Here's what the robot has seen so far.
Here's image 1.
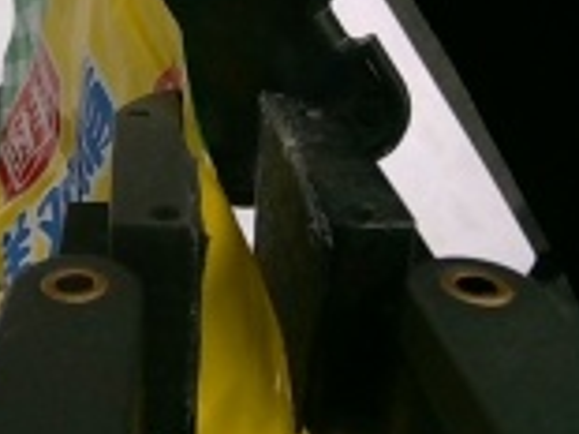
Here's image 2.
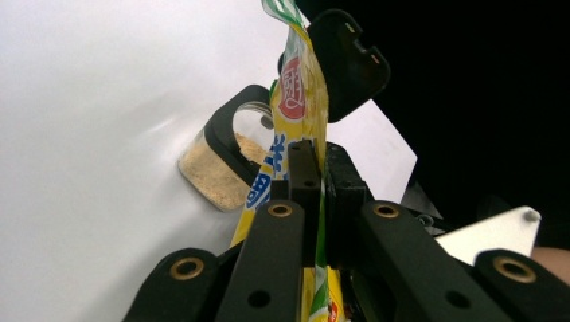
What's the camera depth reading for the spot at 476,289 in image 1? 8.1 cm.
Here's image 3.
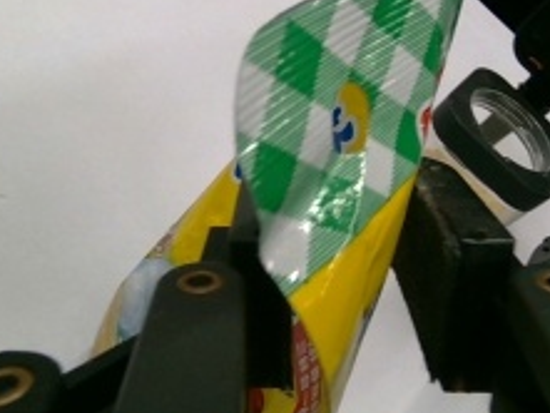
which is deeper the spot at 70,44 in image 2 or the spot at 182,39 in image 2 The spot at 182,39 in image 2.
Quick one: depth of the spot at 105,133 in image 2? 23.6 cm.
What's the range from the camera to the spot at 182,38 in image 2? 31.5 cm.
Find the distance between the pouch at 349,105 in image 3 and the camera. 8.1 cm.
